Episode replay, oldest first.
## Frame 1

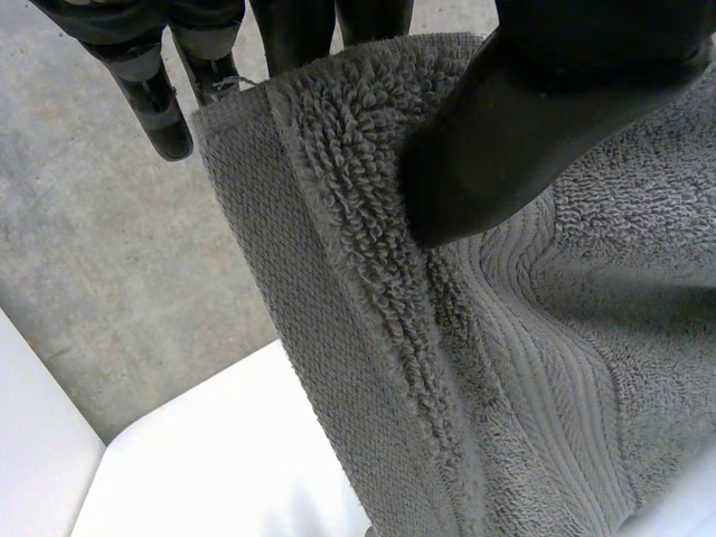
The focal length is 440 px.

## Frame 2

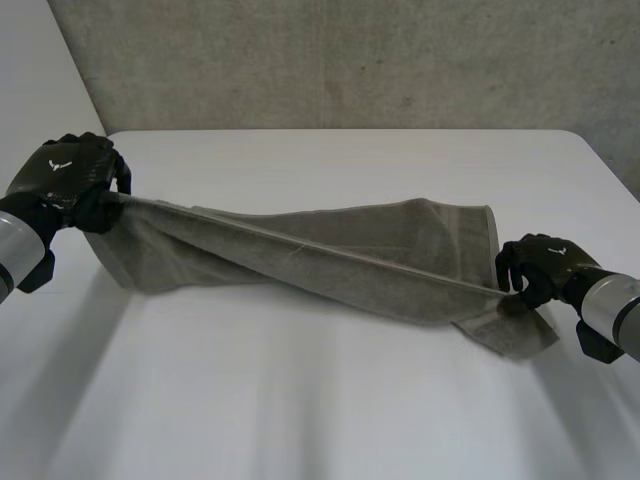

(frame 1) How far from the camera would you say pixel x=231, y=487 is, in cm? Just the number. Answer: 39.6
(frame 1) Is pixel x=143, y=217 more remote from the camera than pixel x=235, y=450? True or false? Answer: true
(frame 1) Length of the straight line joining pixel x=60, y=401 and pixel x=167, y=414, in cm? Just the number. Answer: 13.2
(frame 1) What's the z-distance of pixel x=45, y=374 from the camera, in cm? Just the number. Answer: 56.5
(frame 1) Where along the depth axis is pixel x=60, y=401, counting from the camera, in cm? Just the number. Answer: 56.9
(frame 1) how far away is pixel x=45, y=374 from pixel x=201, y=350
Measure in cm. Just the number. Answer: 19.5
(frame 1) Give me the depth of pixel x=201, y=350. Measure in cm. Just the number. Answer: 65.2
